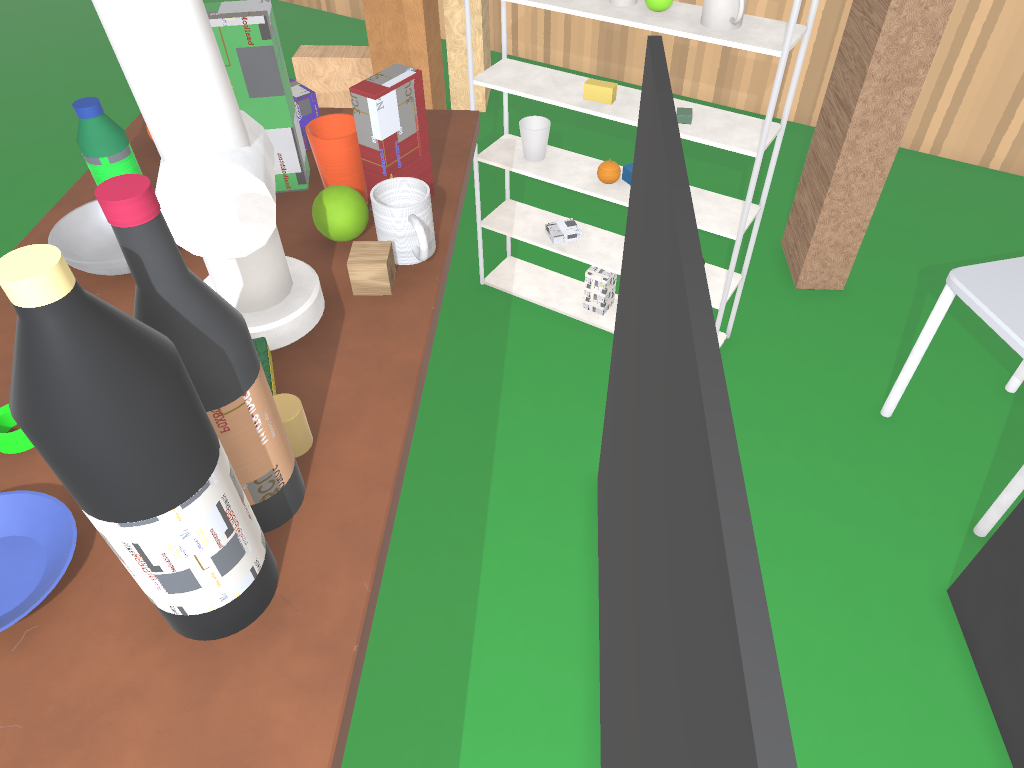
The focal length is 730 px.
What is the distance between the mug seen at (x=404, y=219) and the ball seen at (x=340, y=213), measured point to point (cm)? approx. 8.6 centimetres
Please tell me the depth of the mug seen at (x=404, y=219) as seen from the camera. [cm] approx. 81.9 centimetres
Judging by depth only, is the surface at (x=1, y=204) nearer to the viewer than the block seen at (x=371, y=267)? no
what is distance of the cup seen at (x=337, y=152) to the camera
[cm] approx. 86.9 centimetres
